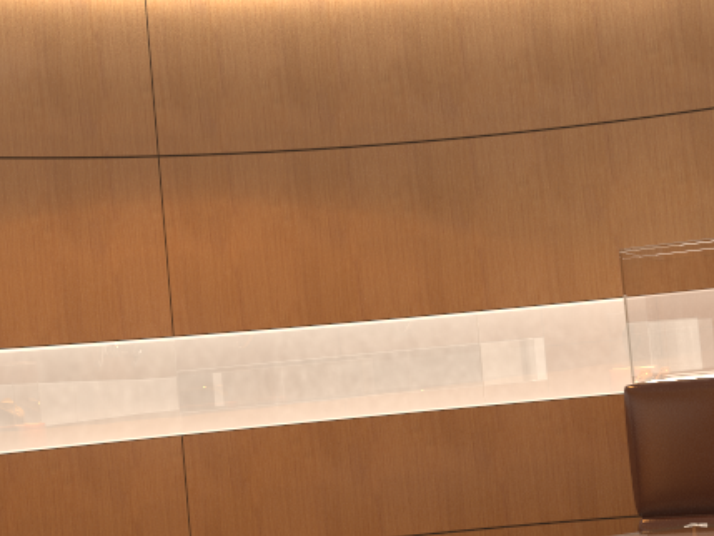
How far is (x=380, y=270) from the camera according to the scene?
6.27 meters

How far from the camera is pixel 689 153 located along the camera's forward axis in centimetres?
615

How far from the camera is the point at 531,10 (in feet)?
20.8

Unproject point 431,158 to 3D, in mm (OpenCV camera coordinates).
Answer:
(321, -466, 6323)

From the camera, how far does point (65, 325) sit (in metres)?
5.87

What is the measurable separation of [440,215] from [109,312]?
145cm

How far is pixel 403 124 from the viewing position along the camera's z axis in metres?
6.33

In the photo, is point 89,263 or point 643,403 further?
point 89,263

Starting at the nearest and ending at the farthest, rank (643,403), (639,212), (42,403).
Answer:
1. (643,403)
2. (42,403)
3. (639,212)

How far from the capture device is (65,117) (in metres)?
5.97

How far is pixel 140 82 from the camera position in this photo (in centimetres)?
611

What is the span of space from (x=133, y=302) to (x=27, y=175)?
2.15ft

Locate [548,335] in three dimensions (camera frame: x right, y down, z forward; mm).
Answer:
(814, 287, 6250)

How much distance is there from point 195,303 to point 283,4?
4.39 feet

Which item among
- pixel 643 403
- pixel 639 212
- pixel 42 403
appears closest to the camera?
pixel 643 403

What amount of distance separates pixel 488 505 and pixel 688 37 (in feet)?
7.01

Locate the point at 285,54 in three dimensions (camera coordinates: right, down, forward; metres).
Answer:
(-0.30, -0.91, 6.30)

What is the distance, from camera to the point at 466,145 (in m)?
6.33

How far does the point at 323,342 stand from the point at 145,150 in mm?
1084

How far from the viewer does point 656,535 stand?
3.08 meters

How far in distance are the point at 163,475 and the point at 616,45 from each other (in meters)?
2.61

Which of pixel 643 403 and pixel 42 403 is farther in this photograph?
pixel 42 403
